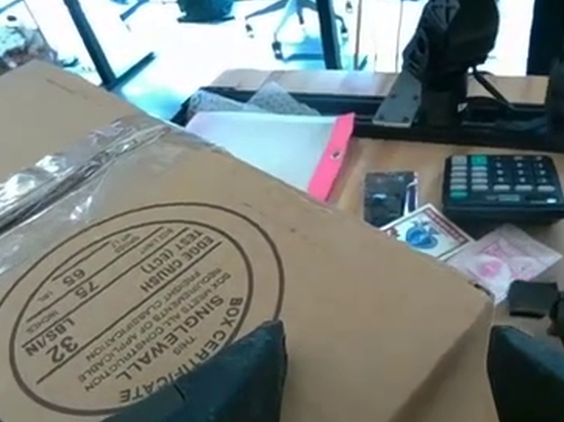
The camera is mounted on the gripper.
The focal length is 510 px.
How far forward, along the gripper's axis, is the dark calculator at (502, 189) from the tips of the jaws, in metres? 0.412 metres along the approach axis.
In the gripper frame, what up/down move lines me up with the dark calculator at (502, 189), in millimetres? The gripper should go 49 millimetres down.
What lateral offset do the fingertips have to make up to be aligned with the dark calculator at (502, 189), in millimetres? About 154 millimetres to the right.
